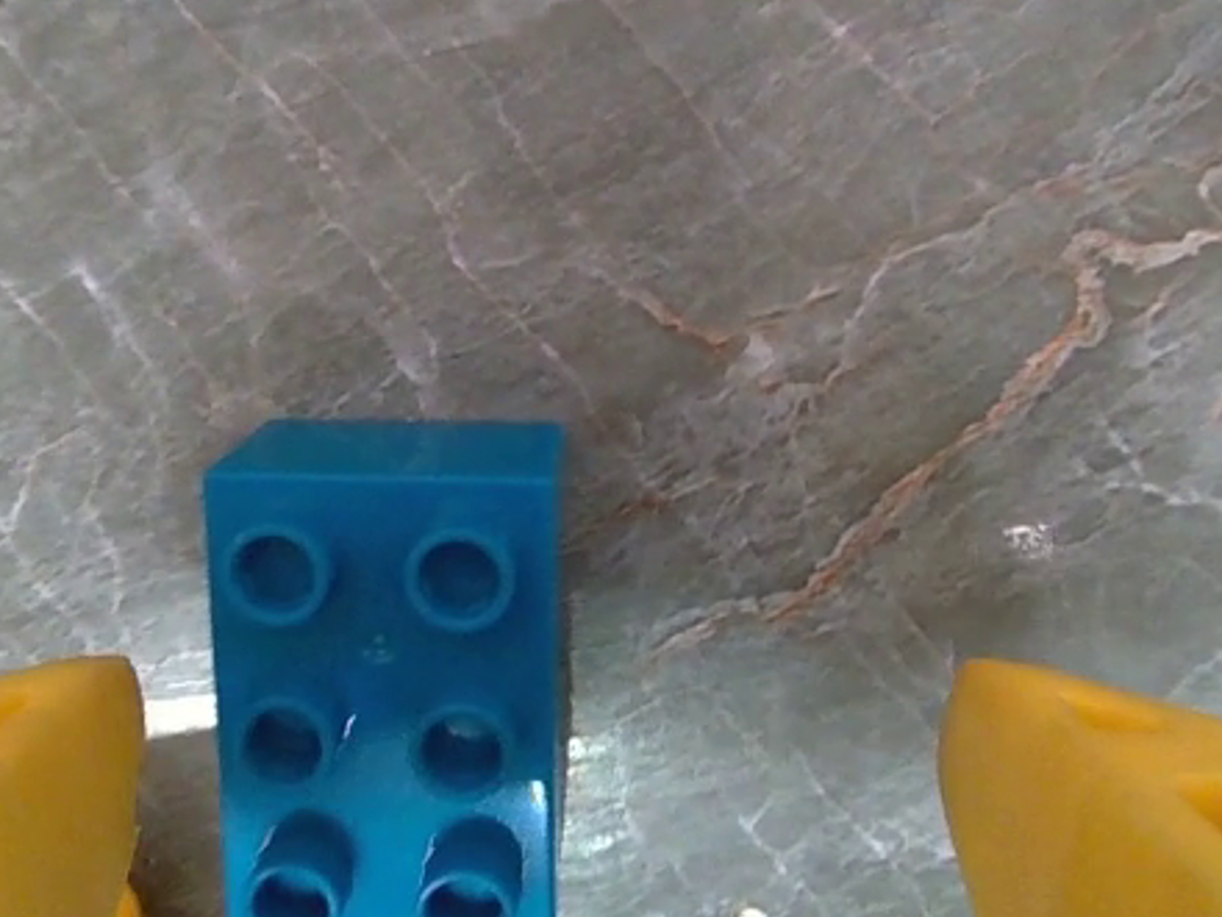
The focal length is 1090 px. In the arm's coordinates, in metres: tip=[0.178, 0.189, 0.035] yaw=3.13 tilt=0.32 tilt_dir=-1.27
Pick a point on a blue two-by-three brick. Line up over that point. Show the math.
Blue two-by-three brick: at (387, 684)
Spot straight below the gripper: (549, 697)
Gap right in the picture: about -0.015 m
Gap up in the picture: about 0.001 m
Picture right, in the arm's axes = (cos(yaw), sin(yaw)) = (cos(3.13), sin(3.13)) = (-1.000, 0.012)
Picture up, in the arm's axes = (-sin(yaw), cos(yaw)) = (-0.012, -1.000)
Move = gap right * picture right + gap up * picture up = -0.015 * (-1.000, 0.012) + 0.001 * (-0.012, -1.000) = (0.015, -0.001) m
Goal = tip + move = (0.178, 0.189) + (0.015, -0.001) = (0.193, 0.188) m
Length of the move = sqrt(0.015^2 + (-0.001)^2) = 0.015 m
Lined up before moving (within 0.02 m)? 0.015 < 0.02, so yes
